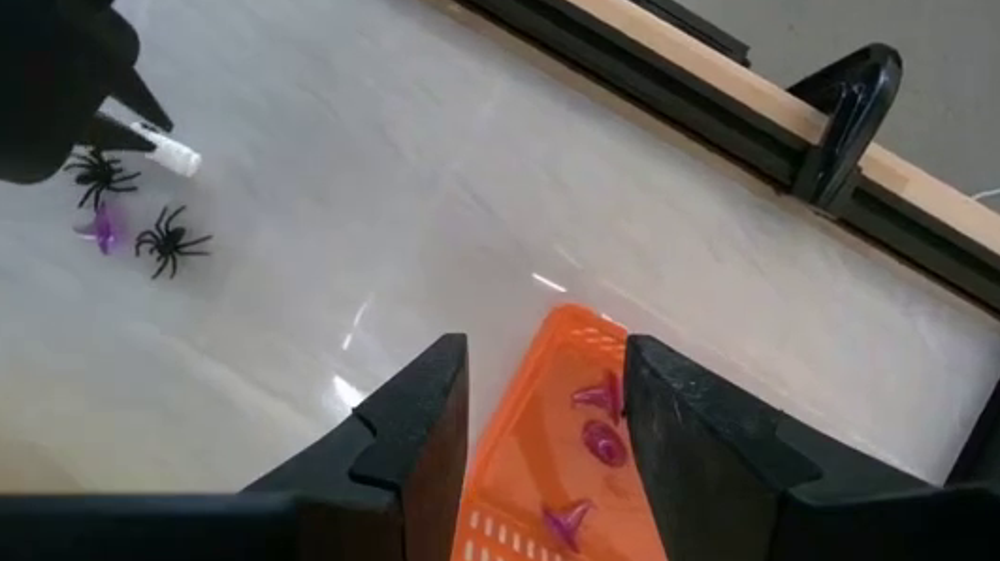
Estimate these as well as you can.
Question: A box must be placed so both the black spider near (161, 238) and the black frame rail near (814, 172) are to its right in the image. Which one should it sit just beside, the black spider near (161, 238) or the black frame rail near (814, 172)?
Answer: the black spider

Question: In this frame rotated by 180 degrees, is the black frame rail near (814, 172) to the right or left of the black spider near (161, 238)?
Answer: left

